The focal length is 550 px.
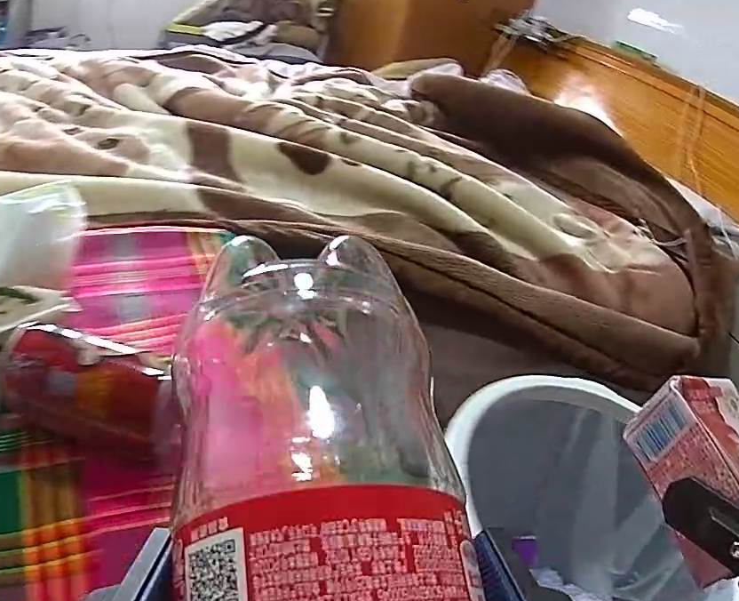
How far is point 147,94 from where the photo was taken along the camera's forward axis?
99.4 cm

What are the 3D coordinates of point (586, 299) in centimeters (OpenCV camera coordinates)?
(31.1, -1.1, 74.4)

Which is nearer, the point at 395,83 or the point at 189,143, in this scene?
the point at 189,143

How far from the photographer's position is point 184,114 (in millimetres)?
914

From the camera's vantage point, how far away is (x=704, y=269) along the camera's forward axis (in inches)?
32.09

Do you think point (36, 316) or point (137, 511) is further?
point (36, 316)

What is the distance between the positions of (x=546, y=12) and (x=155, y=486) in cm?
228.7

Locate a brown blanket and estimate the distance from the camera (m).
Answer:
(290, 158), 0.740 m

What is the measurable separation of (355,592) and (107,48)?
272.7 centimetres

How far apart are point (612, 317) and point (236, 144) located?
576 millimetres

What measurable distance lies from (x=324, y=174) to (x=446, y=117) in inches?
24.00

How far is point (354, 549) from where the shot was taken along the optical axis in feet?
0.270

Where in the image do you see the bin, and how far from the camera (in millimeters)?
(477, 425), 323 millimeters

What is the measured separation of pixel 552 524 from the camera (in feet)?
1.325

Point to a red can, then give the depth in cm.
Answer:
[77,398], 21.3 cm

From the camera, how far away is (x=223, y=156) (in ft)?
2.456

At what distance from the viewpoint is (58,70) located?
1.105 metres

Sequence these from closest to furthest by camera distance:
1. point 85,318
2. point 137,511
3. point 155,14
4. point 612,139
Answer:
point 137,511
point 85,318
point 612,139
point 155,14

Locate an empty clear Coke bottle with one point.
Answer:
[317, 460]

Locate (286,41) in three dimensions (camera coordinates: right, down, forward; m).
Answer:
(-0.349, -1.197, 2.285)

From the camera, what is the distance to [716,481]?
0.152 metres
